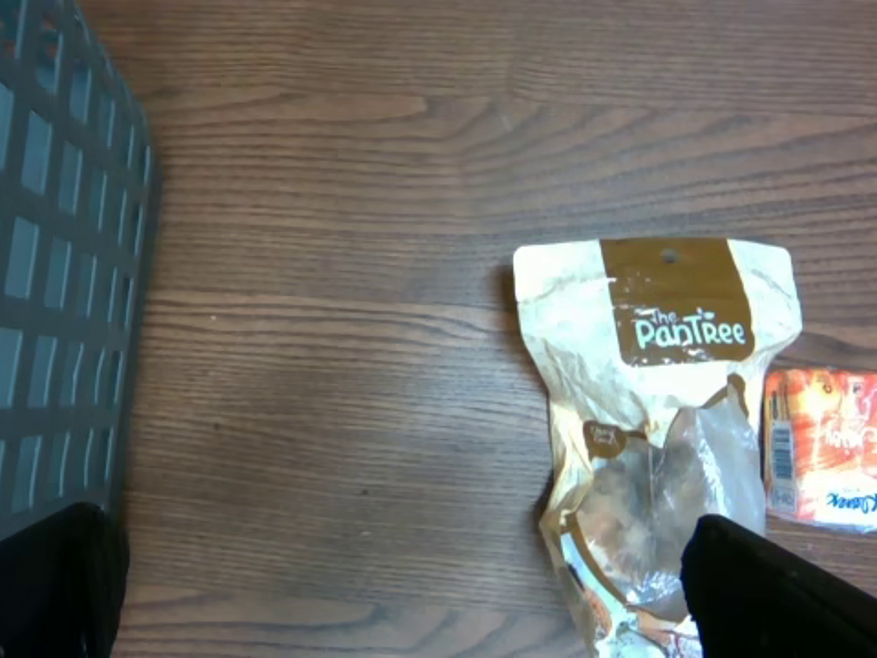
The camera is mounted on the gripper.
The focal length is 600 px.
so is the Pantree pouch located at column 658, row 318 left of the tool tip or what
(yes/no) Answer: no
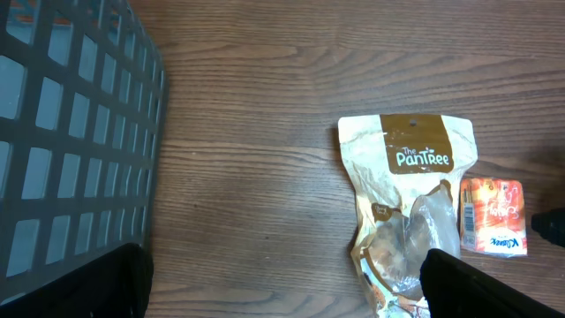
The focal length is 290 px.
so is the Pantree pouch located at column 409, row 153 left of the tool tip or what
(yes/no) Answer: no
